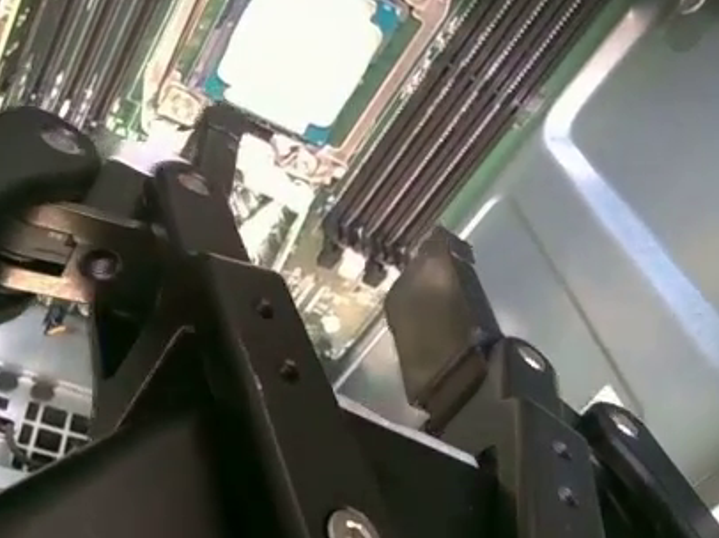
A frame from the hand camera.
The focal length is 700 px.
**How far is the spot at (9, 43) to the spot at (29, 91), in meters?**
around 0.016 meters

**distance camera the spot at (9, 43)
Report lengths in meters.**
around 0.203 meters

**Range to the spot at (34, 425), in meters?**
around 0.308 meters

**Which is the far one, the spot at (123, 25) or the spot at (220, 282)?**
the spot at (123, 25)

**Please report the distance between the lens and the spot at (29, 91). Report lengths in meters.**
around 0.212 meters

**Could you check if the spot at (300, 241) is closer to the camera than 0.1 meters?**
no

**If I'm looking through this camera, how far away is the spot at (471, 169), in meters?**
around 0.259 meters

